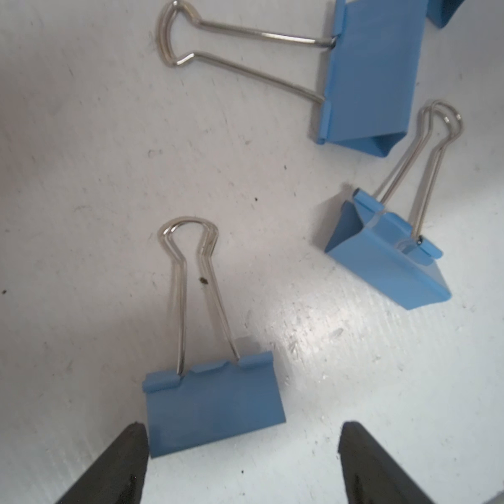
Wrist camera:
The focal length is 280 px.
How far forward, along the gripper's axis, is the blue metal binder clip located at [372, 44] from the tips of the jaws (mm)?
approx. 72 millimetres

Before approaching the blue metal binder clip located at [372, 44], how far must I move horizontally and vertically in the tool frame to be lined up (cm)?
right: 5.5 centimetres, up: 11.2 centimetres

